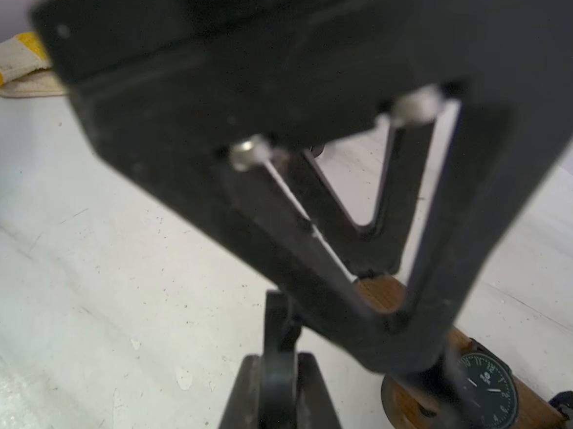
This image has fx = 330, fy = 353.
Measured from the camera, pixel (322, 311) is 7 cm away.
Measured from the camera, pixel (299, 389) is 8 cm away.
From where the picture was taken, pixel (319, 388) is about 8 cm away.
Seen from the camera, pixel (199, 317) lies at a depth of 29 cm.
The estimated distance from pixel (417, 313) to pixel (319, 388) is 3 cm.
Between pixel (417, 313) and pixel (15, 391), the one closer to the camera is pixel (417, 313).
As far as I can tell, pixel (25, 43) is 39 cm from the camera.
